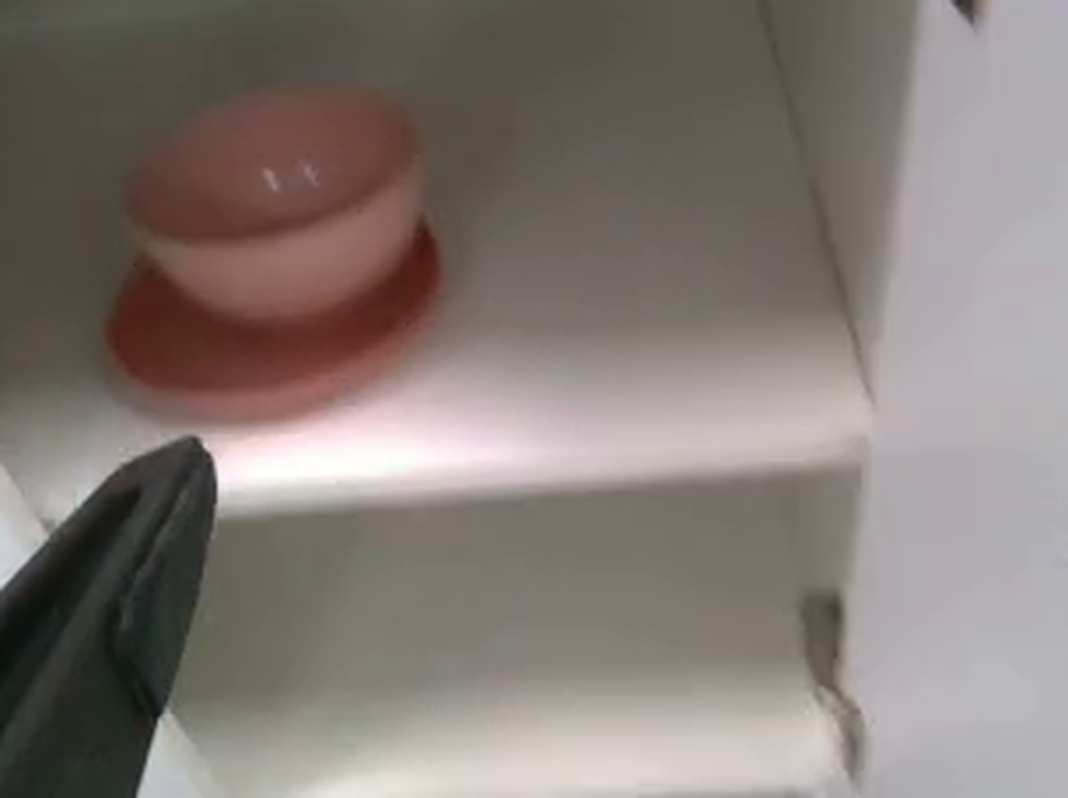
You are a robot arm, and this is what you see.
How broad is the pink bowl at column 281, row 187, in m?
About 0.138 metres.
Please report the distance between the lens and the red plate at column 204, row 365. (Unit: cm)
About 49.9 centimetres.
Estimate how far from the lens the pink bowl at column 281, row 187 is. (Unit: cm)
That's 56.0 centimetres.
